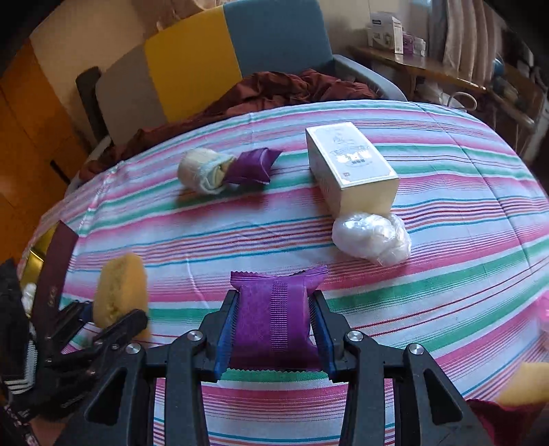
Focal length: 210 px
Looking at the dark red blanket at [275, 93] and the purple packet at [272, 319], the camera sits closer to the purple packet.
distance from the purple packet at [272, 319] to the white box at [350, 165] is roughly 4.8 inches
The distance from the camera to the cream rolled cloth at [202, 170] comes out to 7.9 inches.
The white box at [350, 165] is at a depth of 5.7 inches.
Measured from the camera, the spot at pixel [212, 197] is 9.0 inches away.
